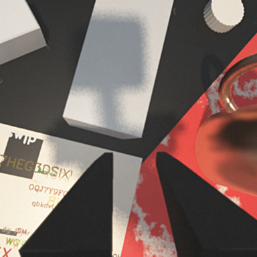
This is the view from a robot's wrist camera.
The camera is separated from the mug at (247, 137) by 0.137 m.
The depth of the cap at (223, 14) is 0.201 m.
The block at (118, 67) lies at roughly 0.124 m from the camera.
